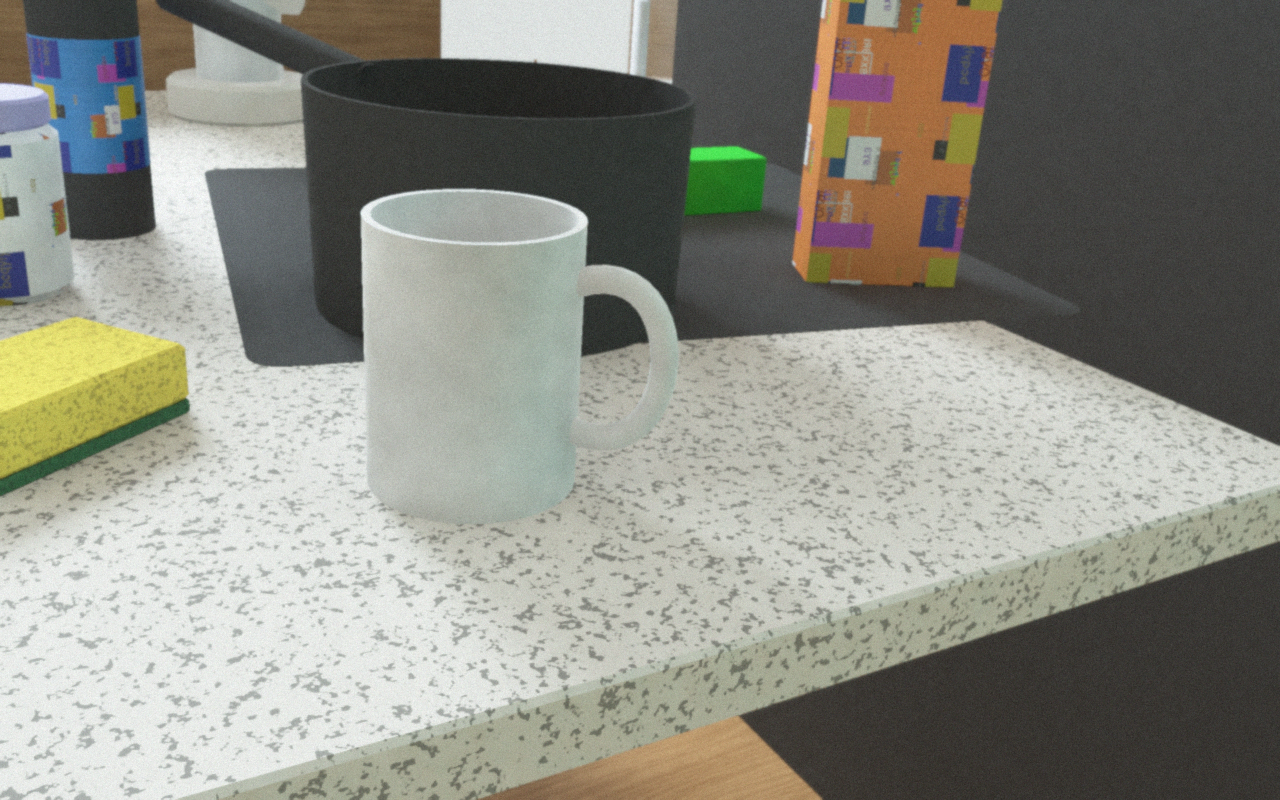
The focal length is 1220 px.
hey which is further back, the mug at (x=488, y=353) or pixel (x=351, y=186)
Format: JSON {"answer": "pixel (x=351, y=186)"}
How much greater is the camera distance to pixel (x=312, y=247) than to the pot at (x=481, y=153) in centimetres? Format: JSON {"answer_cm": 8.5}
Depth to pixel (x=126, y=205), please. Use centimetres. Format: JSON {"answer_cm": 72.6}
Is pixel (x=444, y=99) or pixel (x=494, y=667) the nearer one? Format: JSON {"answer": "pixel (x=494, y=667)"}
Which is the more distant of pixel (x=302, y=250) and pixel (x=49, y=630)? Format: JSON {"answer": "pixel (x=302, y=250)"}
